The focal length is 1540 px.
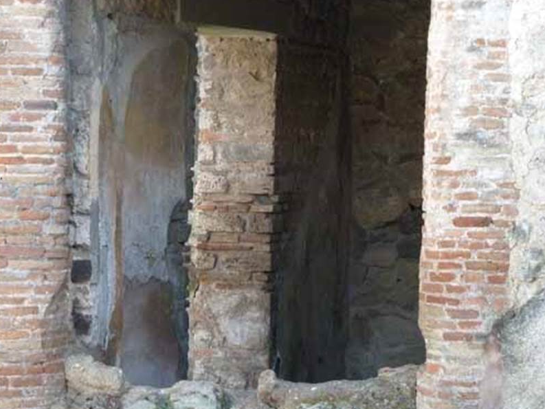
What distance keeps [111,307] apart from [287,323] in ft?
6.26

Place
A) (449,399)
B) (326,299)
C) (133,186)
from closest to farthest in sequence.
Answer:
1. (449,399)
2. (133,186)
3. (326,299)

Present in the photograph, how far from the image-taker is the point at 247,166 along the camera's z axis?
9.36m

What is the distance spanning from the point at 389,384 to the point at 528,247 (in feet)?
3.36

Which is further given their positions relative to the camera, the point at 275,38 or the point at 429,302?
the point at 275,38

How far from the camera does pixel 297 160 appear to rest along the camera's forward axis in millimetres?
9732

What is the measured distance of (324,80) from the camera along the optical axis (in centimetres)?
1017

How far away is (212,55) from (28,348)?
266 cm

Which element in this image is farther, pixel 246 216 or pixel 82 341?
pixel 246 216

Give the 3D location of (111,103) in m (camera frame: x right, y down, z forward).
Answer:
(-0.82, -0.52, 7.92)

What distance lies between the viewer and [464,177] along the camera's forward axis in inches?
269

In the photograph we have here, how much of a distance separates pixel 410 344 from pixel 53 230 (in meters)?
3.96

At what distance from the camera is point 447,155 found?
22.5ft

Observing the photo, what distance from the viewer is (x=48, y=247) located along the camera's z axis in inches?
292

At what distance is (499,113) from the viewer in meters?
6.79

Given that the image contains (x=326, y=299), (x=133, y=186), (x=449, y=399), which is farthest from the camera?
(x=326, y=299)

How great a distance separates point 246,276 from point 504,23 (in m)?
3.12

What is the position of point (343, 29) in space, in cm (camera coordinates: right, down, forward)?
(49, -120, 1060)

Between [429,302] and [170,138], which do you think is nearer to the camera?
[429,302]

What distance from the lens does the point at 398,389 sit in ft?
23.9

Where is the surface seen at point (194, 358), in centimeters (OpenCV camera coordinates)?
(-48, 93, 938)

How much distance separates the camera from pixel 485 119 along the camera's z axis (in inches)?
268

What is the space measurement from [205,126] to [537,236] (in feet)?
10.4
